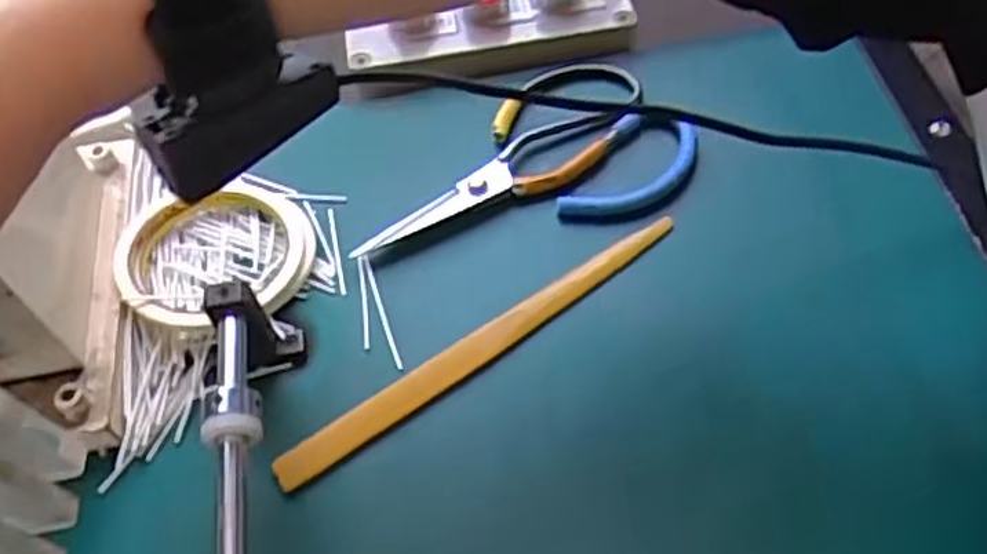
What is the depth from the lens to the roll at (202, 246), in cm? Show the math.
Edges: (112, 277), (315, 235)
Actual span across the line of sight ≈ 10.5 cm
Span in the image = sqrt((315 - 112)^2 + (277 - 235)^2) = 207 px
Focal length ≈ 890 px
Depth = focal length * actual span / span in the image = 890 * 10.5 / 207 = 45.1 cm
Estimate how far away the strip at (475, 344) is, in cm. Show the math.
Edges: (276, 480), (672, 223)
Actual span across the line of sight ≈ 22.4 cm
Span in the image = sqrt((672 - 276)^2 + (480 - 223)^2) = 472 px
Depth = focal length * actual span / span in the image = 890 * 22.4 / 472 = 42.2 cm
